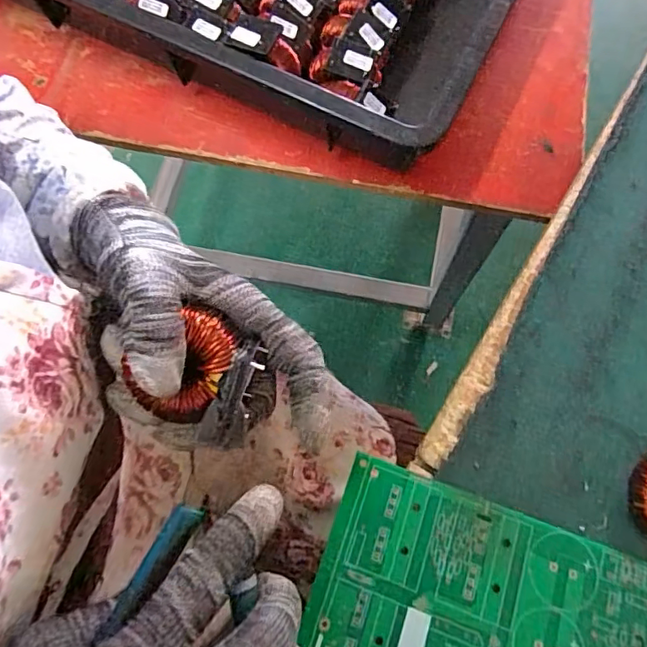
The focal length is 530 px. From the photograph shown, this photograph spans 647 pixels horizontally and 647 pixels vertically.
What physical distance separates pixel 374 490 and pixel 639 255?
0.731 feet

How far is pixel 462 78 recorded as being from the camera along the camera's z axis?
0.332 m

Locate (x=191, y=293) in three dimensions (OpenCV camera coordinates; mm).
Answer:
(-60, -17, 252)

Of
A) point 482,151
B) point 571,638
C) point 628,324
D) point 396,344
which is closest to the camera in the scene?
point 571,638

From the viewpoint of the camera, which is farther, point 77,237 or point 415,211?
point 415,211

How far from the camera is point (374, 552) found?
307mm

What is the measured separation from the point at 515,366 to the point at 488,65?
10.27 inches

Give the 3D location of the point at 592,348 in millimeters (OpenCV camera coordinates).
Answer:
(165, 12, 322)

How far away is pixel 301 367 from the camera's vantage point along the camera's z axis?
0.261 metres

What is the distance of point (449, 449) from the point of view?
1.047ft

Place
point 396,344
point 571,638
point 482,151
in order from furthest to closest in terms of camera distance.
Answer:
point 396,344, point 482,151, point 571,638

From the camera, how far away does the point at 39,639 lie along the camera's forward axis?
223 millimetres

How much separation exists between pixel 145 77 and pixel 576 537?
0.456 meters

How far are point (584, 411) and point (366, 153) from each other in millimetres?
239

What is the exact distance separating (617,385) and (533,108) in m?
0.230

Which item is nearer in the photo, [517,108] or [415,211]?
[517,108]

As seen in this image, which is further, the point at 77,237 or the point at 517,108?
the point at 517,108

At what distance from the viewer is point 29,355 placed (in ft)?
0.735

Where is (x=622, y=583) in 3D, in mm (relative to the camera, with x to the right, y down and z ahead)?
(158, 132, 296)

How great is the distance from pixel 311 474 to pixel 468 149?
0.279 meters

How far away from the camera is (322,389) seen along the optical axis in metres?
0.261

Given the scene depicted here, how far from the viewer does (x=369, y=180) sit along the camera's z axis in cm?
40.5

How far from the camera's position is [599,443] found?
311 millimetres
